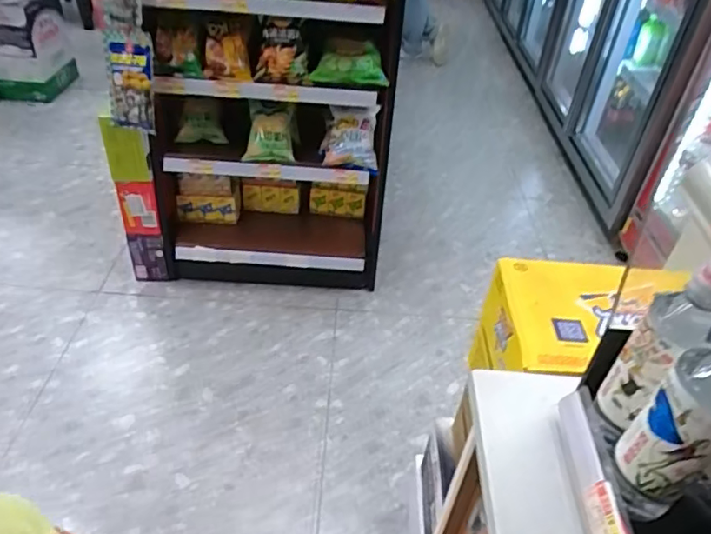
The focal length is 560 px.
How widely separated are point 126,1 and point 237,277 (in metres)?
0.896

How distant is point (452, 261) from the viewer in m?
2.156

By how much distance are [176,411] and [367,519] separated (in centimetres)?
58.8

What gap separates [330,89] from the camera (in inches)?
62.76

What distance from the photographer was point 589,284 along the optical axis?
0.789m

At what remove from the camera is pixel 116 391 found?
1.587m

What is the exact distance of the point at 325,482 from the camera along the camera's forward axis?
141.8 cm

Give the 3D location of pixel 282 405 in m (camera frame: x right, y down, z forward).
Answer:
(-0.205, 0.391, 1.596)

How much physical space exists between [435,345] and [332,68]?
0.913 meters

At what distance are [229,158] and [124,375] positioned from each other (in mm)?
724

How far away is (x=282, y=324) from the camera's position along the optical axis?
5.967 feet

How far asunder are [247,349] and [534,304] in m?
1.138

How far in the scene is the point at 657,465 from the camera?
47.3 centimetres

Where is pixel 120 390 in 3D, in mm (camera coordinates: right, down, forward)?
(-662, 349, 1589)

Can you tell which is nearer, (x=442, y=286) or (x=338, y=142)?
(x=338, y=142)

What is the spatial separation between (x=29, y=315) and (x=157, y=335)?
17.44 inches

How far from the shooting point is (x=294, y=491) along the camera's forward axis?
1.395m

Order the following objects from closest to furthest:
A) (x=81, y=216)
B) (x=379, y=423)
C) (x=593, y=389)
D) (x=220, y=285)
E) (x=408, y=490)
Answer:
(x=593, y=389) → (x=408, y=490) → (x=379, y=423) → (x=220, y=285) → (x=81, y=216)

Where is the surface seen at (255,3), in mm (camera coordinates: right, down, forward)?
(-270, -716, 1516)

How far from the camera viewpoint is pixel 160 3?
4.901ft

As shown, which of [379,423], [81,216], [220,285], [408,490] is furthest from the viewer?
[81,216]

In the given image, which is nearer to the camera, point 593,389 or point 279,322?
point 593,389

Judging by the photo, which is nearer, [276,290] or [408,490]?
[408,490]
